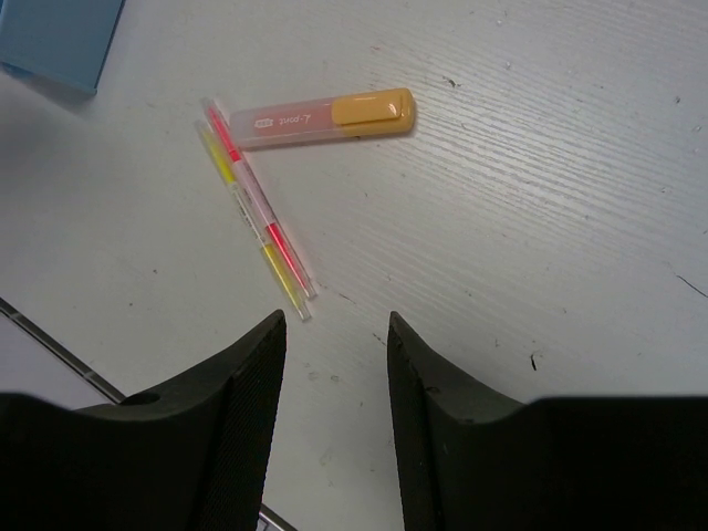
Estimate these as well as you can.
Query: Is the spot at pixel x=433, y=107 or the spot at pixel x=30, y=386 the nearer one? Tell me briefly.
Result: The spot at pixel x=433, y=107, I think.
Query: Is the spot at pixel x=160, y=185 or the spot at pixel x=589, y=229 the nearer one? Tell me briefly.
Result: The spot at pixel x=589, y=229, I think.
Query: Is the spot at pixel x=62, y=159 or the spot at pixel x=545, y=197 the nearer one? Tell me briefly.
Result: The spot at pixel x=545, y=197, I think.
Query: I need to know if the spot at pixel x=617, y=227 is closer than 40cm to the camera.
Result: yes
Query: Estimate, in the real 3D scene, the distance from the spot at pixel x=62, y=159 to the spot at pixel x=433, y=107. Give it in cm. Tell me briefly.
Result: My estimate is 29.7cm.
